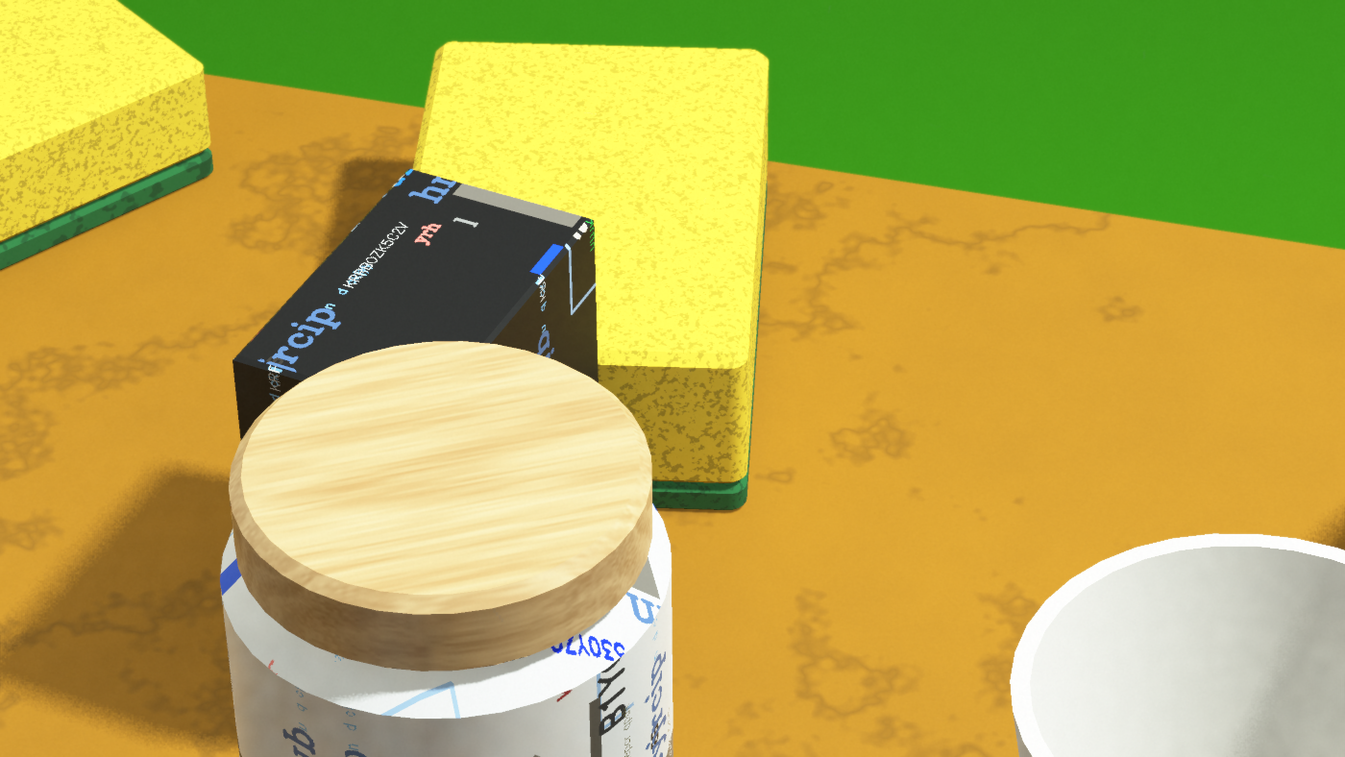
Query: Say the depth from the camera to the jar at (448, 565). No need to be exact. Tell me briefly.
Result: 54 centimeters or so.
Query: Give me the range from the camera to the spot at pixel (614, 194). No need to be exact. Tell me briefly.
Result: The camera is 74 centimeters from the spot at pixel (614, 194).
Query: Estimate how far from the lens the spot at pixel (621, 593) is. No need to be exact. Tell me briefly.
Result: Close to 55 centimeters.
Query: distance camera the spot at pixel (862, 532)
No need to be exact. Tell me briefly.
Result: 71 centimeters.
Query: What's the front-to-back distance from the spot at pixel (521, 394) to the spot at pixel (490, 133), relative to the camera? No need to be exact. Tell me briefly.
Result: Depth difference is 18 centimeters.
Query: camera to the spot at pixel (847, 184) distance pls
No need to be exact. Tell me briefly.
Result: Close to 80 centimeters.
